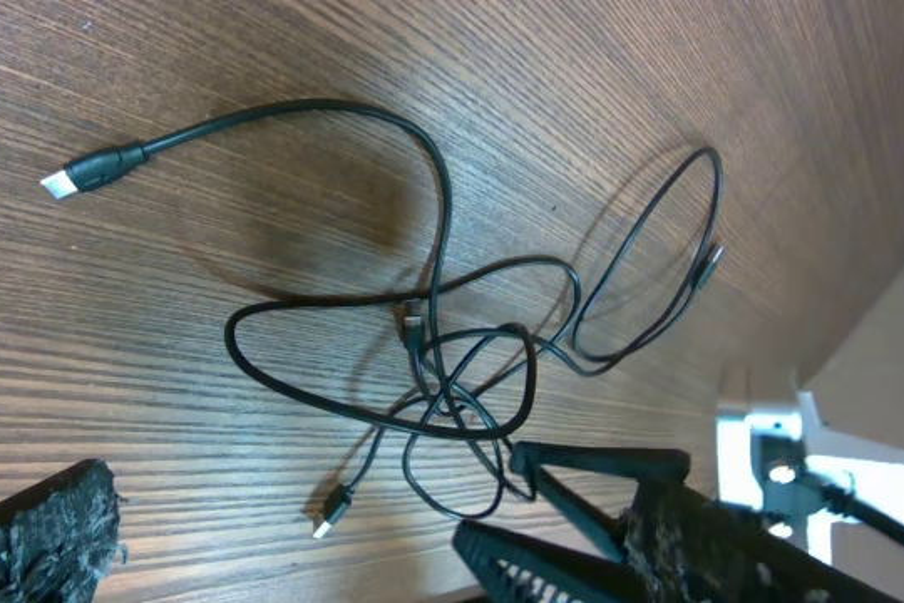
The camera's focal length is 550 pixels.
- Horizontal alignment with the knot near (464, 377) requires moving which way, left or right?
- Right
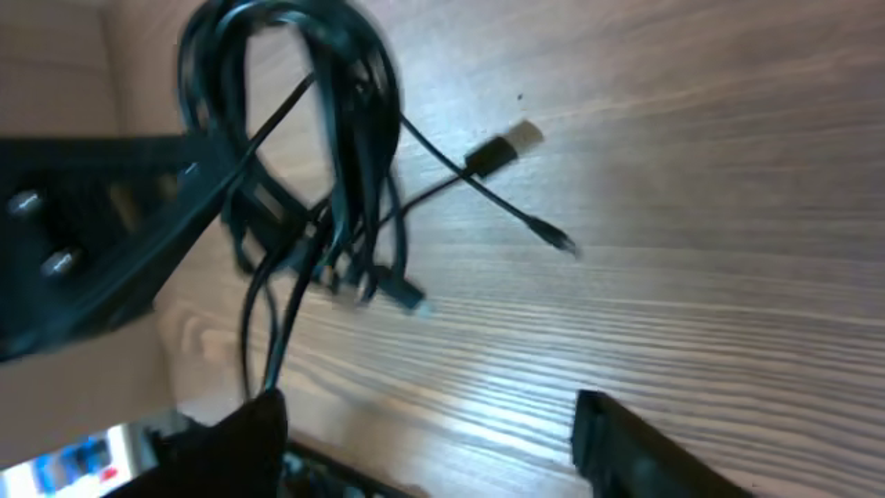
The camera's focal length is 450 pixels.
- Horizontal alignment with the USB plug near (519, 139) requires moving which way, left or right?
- Right
